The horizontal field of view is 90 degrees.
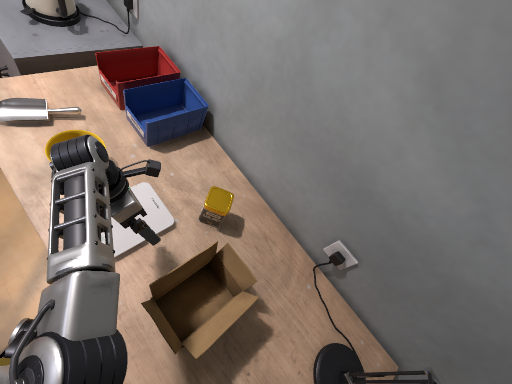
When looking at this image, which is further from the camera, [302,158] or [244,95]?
[244,95]

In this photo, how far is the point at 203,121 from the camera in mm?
976

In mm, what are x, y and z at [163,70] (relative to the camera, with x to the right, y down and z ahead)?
(-373, -490, 1027)

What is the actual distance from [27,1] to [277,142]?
3.457 feet

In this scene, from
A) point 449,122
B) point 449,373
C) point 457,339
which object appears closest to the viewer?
point 449,122

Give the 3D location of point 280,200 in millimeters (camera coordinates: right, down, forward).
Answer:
(86, 30, 891)

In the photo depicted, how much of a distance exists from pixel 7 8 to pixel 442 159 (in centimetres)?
148.1

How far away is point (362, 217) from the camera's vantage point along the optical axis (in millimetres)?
676

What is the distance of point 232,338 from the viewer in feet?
2.26

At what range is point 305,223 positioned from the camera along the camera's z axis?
0.85m

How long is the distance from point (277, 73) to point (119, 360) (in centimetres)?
66.6

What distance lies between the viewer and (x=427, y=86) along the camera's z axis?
1.496 feet

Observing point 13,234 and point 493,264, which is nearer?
point 493,264

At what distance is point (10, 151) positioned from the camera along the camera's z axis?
2.360ft

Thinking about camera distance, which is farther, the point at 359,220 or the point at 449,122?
the point at 359,220

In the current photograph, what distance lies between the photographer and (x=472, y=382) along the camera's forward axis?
65.3 centimetres

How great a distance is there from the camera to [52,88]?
86.5 centimetres

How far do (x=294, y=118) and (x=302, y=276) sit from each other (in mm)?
513

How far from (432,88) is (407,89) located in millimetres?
40

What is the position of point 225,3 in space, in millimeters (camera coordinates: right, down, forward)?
(-83, -514, 695)

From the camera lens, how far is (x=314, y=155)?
0.70 meters

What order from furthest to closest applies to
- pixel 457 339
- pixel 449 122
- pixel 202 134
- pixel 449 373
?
pixel 202 134
pixel 449 373
pixel 457 339
pixel 449 122

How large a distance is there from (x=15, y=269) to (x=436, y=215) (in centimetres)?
179.1
